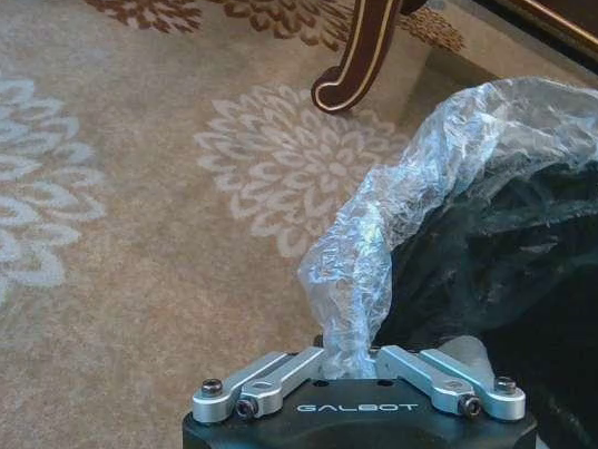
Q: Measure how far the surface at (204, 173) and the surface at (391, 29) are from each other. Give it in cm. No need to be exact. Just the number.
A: 39
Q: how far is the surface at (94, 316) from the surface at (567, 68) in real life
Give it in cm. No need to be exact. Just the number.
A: 181
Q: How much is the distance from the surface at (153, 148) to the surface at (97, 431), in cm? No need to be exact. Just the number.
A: 38
